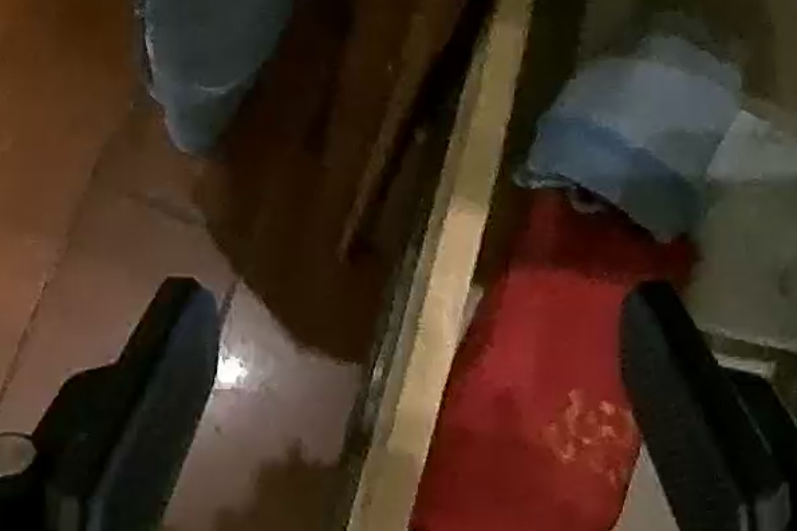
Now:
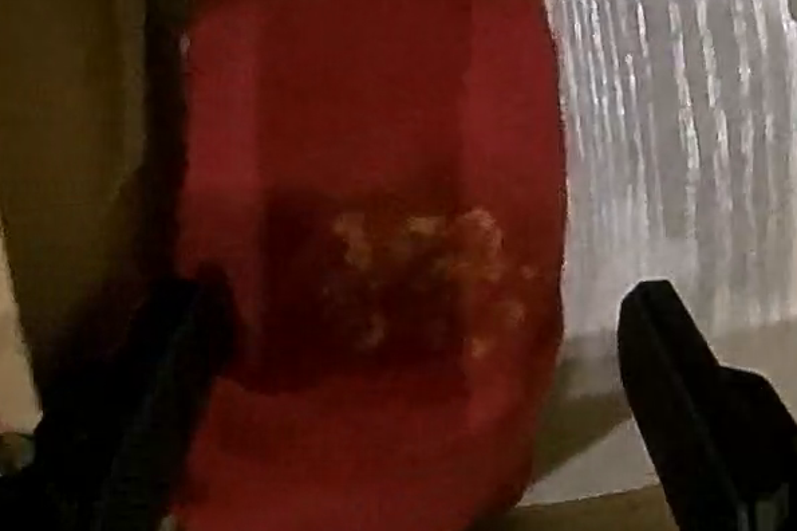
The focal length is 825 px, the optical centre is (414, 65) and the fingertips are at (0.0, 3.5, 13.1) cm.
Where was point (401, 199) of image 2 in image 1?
[599, 392]
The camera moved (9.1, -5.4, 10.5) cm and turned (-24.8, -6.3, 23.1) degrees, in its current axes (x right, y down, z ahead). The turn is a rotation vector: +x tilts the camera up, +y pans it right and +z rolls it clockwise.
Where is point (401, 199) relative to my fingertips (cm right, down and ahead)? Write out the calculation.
Match in image 1: (599, 392)
Lens distortion: too large to triangulate
Depth by eye ≈ 10.9 cm
Right of the camera = (x - centre x) * depth / focal length = (401 - 414) * 10.9 / 825 = -0.2 cm
Down from the camera = (y - centre y) * depth / focal length = (199 - 65) * 10.9 / 825 = 1.8 cm
From the fingertips = (right, down, depth) - fingertips = (-0.2, 1.8, 10.9) - (0.0, 3.5, 13.1) = (-0.2, -1.7, -2.2) cm
Between the fingers? no
